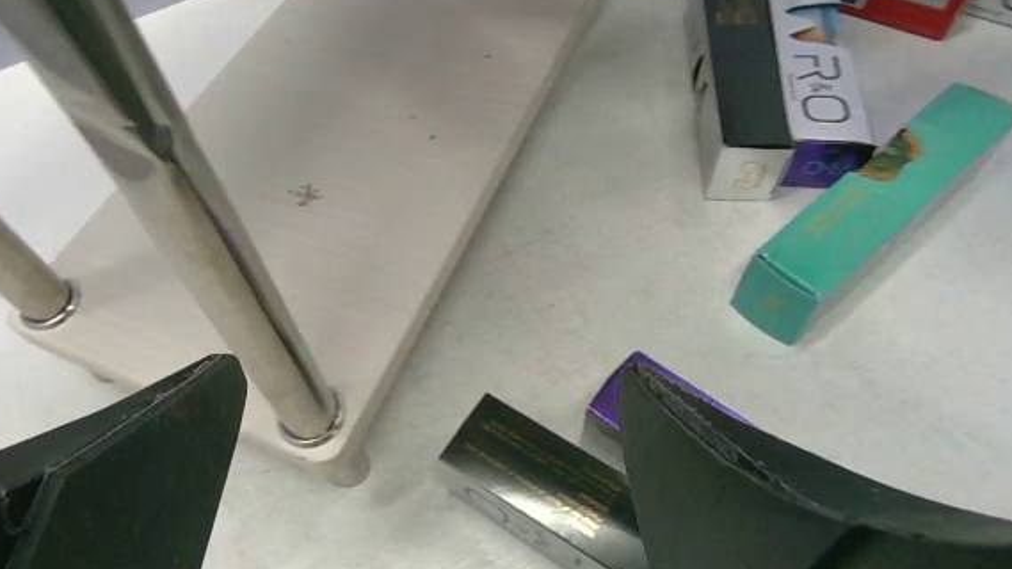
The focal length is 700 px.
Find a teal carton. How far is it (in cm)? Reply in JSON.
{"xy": [797, 276], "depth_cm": 34.3}
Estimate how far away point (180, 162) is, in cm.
17.2
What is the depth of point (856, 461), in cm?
33.9
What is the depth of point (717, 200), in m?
0.433
